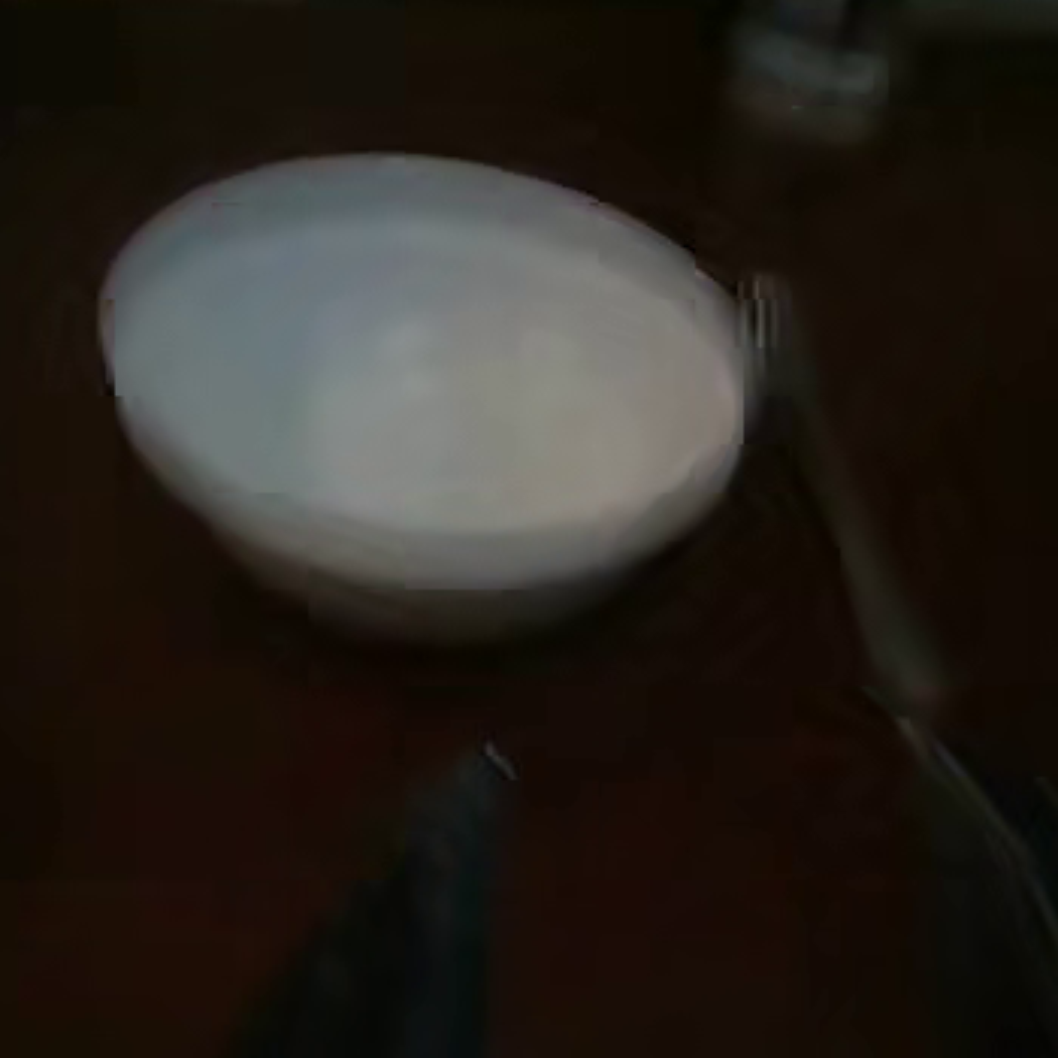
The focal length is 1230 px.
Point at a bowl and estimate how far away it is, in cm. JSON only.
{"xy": [327, 327], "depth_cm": 34.2}
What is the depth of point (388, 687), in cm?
29.5
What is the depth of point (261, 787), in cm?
27.1
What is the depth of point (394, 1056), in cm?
7.4
